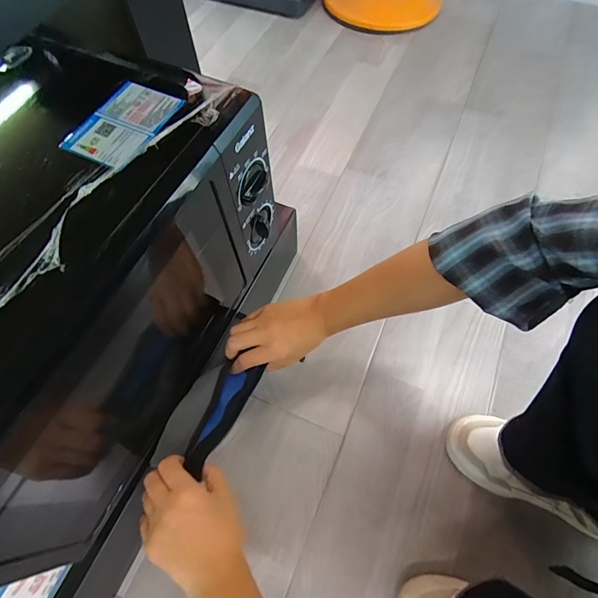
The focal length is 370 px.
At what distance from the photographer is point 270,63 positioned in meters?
0.945

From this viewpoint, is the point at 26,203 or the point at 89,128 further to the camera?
the point at 89,128

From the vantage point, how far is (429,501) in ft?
1.763

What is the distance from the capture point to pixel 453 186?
2.719 ft

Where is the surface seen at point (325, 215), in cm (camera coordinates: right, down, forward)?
(5.6, -18.0, 79.3)

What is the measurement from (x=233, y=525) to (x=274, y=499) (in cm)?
21.5

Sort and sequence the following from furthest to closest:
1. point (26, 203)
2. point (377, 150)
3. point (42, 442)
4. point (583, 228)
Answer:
point (377, 150), point (42, 442), point (26, 203), point (583, 228)

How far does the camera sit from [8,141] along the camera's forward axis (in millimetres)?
321

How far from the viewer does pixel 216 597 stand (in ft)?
0.975

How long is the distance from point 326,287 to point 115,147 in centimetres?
46.1

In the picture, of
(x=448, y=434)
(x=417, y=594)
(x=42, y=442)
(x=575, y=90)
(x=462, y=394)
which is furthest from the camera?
(x=575, y=90)

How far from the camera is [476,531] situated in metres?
0.517

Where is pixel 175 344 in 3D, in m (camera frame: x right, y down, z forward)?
(-0.155, 0.057, 0.463)

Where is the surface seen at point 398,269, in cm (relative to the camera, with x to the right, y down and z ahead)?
(10.2, -3.0, 37.7)

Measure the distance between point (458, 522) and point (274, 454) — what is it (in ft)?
0.913

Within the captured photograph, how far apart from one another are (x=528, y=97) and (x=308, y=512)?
1079 mm

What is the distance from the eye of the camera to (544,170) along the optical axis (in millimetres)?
855

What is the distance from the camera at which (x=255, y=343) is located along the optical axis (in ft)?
1.395

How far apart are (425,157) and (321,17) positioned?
64.2cm

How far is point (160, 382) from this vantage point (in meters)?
0.447

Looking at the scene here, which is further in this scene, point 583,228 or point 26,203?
point 26,203

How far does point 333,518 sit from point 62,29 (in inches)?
30.04
